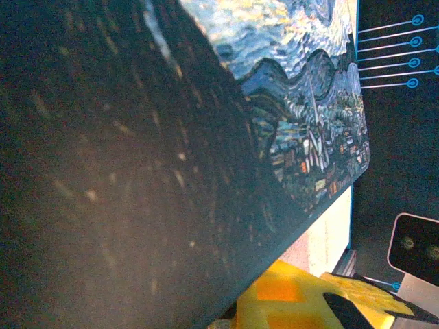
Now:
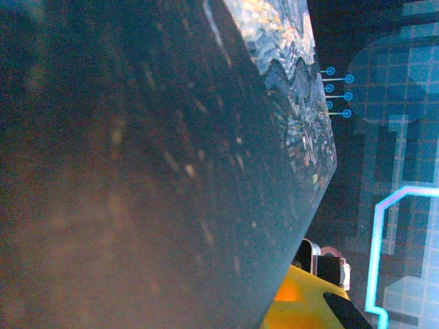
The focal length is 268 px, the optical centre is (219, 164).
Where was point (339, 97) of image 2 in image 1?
[430, 51]
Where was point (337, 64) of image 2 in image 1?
[427, 11]
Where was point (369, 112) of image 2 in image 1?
out of view
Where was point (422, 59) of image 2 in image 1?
out of view
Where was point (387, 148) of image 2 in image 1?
out of view
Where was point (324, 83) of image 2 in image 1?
[409, 36]
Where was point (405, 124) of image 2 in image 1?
out of view
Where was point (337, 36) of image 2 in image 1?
out of view
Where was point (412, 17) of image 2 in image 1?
out of view
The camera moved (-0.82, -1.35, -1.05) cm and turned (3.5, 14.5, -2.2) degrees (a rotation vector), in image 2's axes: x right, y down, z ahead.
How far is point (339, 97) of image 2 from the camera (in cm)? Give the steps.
Match in image 1: (430, 51)
Lens distortion: small
Corrected for the turn = (430, 51) rotated by (-3.5, -14.5, 2.2) degrees = (337, 90)
Disparity in y = 90 - 97 = -7 px, too small to triangulate
Estimated depth: about 58.2 cm
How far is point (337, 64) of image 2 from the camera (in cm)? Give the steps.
Match in image 1: (427, 11)
Lens distortion: small
Corrected for the turn = (427, 11) rotated by (-3.5, -14.5, 2.2) degrees = (335, 57)
Disparity in y = 57 - 64 = -7 px, too small to triangulate
Estimated depth: about 57.7 cm
